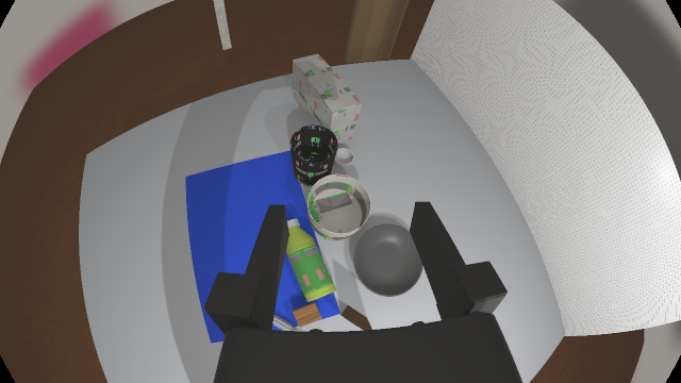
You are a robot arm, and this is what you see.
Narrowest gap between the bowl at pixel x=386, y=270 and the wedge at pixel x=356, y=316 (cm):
5.0
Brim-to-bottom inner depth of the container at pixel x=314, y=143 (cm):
9.9
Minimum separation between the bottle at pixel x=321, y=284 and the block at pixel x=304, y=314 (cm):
0.6
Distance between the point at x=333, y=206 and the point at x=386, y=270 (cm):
17.5
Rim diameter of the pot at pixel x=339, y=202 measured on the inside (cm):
11.6
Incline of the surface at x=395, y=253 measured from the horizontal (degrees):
2
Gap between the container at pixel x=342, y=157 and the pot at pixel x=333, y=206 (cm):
5.2
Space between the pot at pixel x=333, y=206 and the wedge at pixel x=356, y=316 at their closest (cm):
13.2
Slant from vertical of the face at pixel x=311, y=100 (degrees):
0
